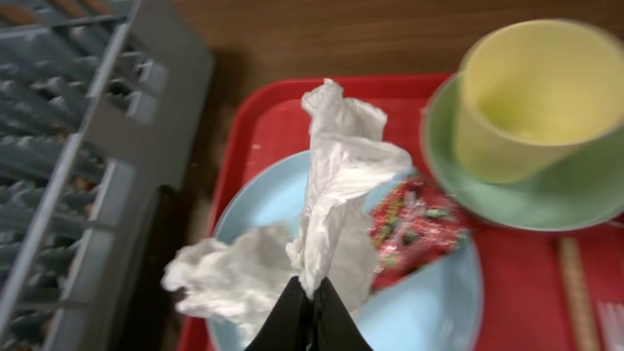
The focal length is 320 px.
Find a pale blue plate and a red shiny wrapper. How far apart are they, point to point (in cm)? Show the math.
Pale blue plate: at (429, 302), depth ~ 21.3 cm
Red shiny wrapper: at (414, 226), depth ~ 21.7 cm
Offset in the image plane ~ 5.2 cm
Depth offset = 21.7 - 21.3 = 0.4 cm
Straight-line distance = sqrt(offset in the image plane**2 + depth offset**2) = sqrt(5.2**2 + 0.4**2) = 5.2 cm
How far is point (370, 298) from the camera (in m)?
0.222
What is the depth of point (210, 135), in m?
0.310
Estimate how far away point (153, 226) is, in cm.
28.6
